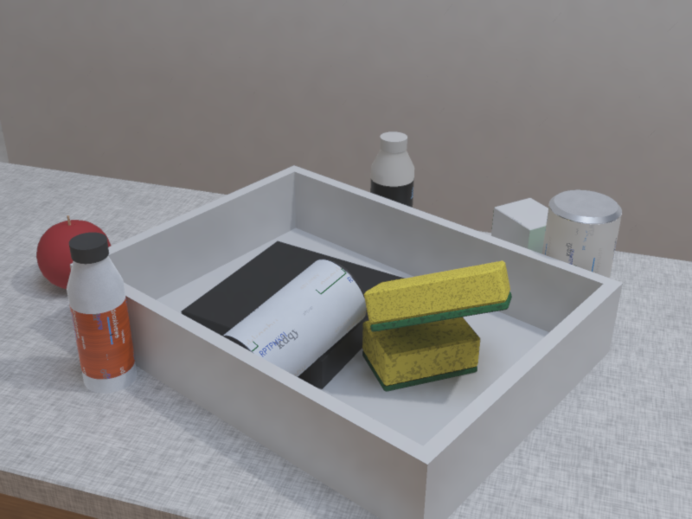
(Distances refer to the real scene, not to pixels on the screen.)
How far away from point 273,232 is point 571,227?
1.147ft

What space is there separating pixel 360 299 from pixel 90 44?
908 millimetres

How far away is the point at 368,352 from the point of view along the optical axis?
757 millimetres

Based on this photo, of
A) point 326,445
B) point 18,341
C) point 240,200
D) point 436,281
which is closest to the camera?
point 326,445

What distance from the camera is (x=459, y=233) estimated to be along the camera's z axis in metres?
0.84

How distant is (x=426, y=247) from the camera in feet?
2.86

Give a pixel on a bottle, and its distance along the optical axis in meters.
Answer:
(99, 316), 0.693 meters

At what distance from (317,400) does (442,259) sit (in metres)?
0.30

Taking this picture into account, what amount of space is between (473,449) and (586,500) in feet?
0.33

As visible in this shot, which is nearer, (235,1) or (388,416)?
(388,416)

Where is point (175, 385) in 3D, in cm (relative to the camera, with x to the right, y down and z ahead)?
(-14.8, 10.9, 73.2)

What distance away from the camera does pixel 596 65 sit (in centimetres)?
118.8

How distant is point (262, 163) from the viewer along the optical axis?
142.6 cm

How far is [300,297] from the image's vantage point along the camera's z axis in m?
0.71

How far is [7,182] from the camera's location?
110.6 centimetres

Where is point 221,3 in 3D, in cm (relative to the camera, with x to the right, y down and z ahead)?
(-19.4, -39.7, 131.2)

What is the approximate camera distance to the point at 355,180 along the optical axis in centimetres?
138.9

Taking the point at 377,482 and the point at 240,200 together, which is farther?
the point at 240,200
